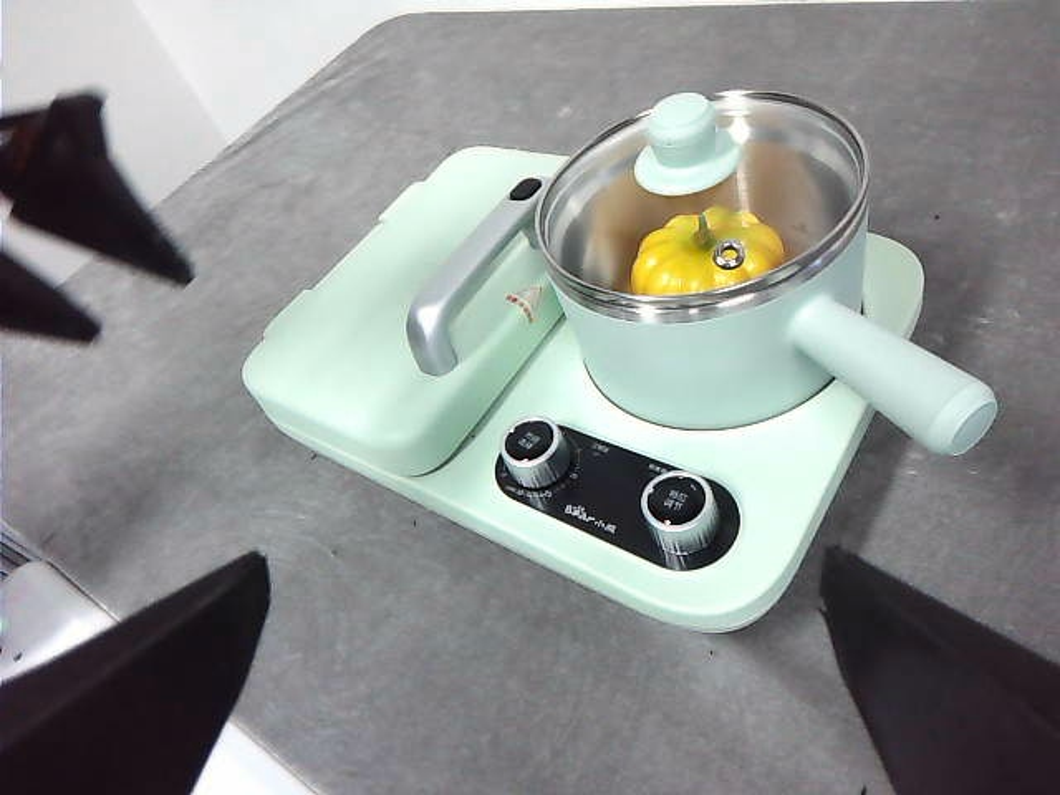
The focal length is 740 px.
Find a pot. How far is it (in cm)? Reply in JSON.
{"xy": [726, 356], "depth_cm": 33.7}
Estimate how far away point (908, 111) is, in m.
0.58
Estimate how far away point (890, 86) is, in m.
0.61
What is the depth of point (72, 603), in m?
0.51
